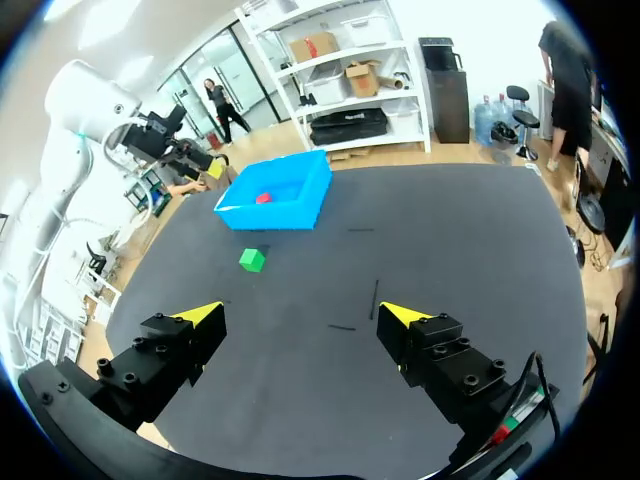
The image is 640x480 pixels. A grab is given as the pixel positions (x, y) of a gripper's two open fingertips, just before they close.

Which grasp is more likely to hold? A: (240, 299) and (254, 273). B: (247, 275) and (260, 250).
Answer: B

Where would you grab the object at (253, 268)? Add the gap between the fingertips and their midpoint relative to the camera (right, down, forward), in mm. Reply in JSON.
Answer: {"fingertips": [[238, 274], [272, 251]], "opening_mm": 77, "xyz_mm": [-97, 55, 377]}

